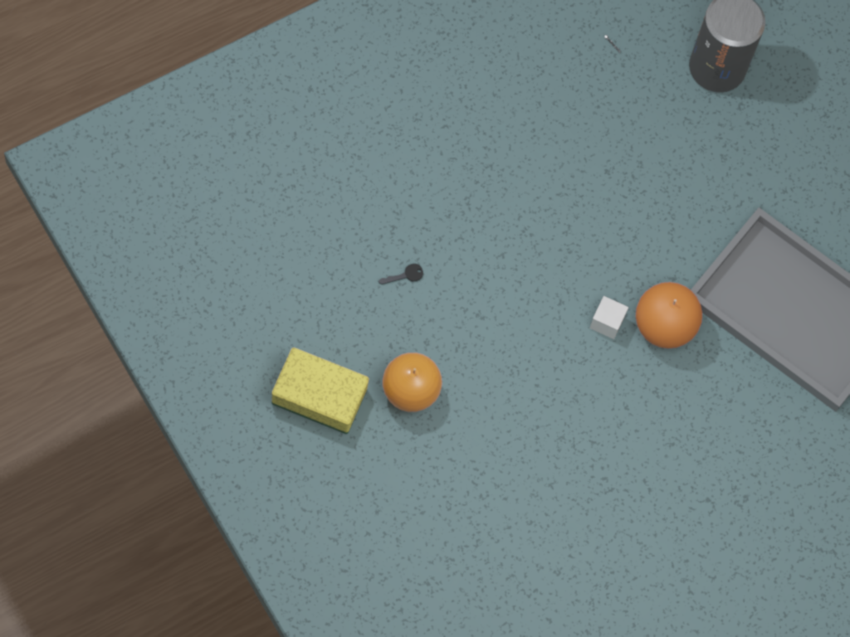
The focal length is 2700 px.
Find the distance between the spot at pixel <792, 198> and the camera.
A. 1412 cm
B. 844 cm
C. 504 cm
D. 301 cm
D
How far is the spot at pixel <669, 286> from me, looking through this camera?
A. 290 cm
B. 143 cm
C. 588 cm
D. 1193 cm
A
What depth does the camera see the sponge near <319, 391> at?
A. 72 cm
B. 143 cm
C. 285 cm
C
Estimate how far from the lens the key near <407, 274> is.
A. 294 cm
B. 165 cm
A
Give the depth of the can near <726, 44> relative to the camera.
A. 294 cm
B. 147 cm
A
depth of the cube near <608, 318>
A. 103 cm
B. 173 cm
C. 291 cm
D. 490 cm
C
